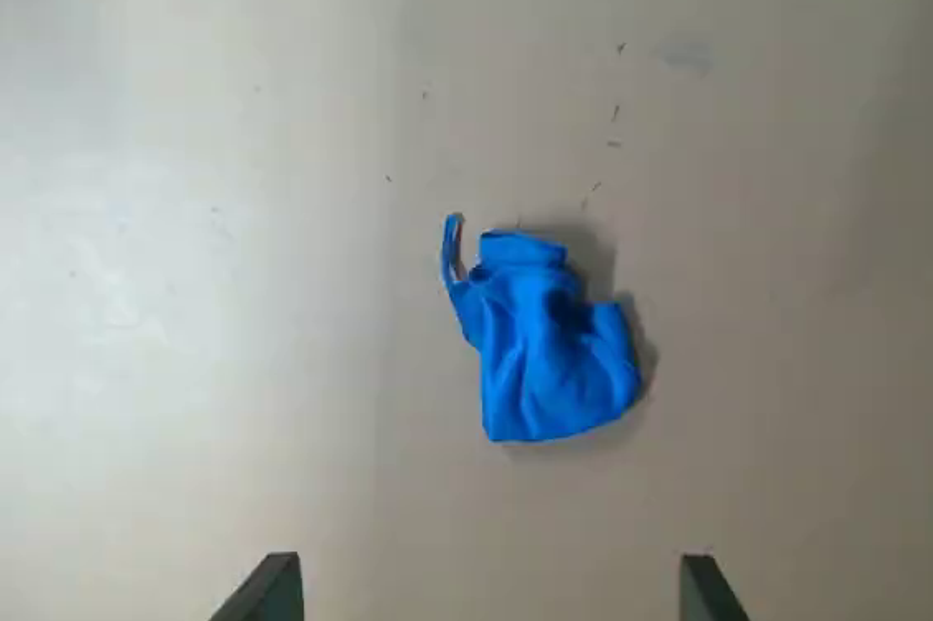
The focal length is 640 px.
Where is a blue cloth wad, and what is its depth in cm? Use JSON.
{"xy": [544, 359], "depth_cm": 40.2}
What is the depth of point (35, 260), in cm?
42.2
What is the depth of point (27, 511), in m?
0.477
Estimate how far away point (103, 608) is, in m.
0.503
